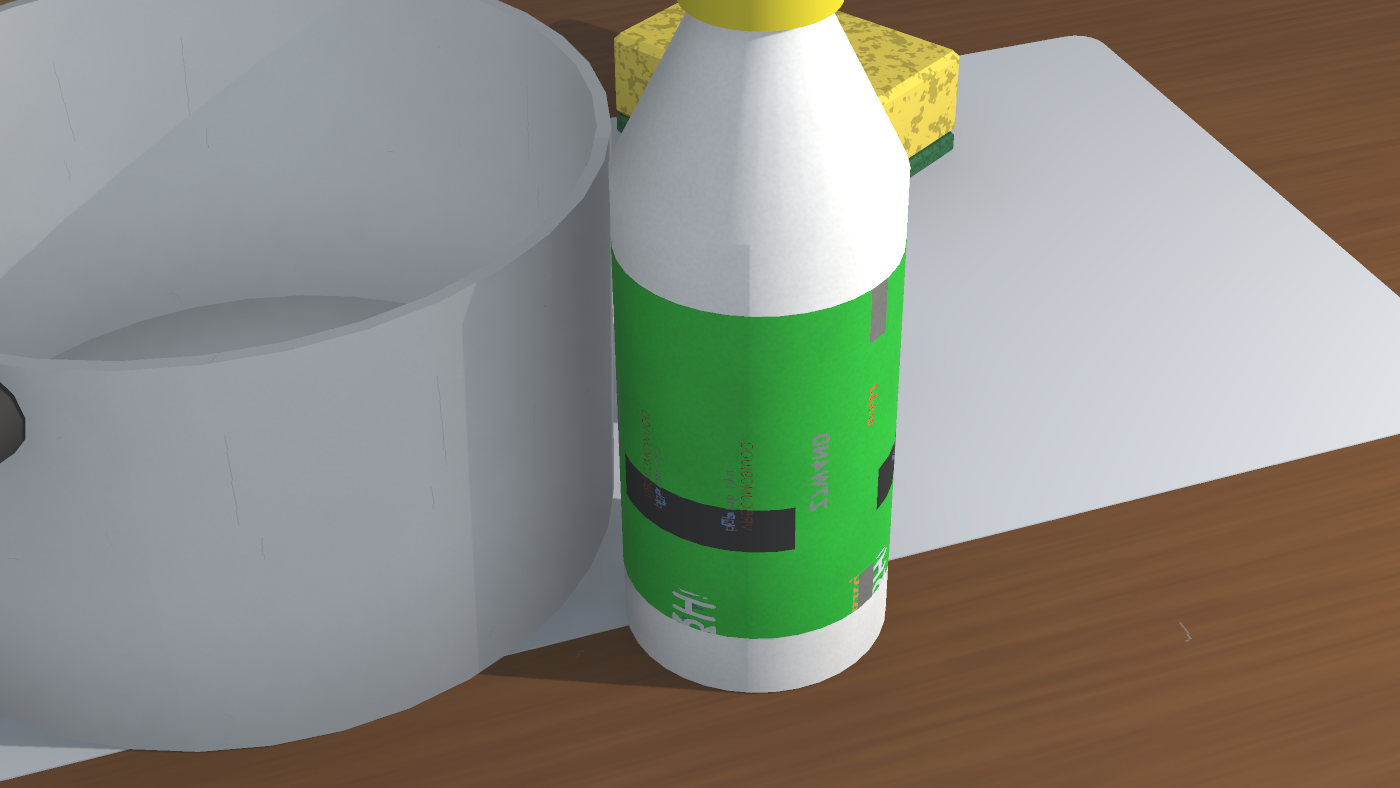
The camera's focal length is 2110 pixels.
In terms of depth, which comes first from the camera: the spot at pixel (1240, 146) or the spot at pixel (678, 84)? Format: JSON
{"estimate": "spot at pixel (678, 84)"}

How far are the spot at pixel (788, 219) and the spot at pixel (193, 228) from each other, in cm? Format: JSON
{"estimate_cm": 21.9}

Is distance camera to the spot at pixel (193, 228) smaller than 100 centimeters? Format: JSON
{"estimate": true}

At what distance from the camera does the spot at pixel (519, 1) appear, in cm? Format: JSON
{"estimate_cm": 70.5}

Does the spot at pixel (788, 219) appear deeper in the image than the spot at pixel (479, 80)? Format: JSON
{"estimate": false}

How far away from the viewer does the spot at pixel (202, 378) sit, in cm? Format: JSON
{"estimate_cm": 36.8}

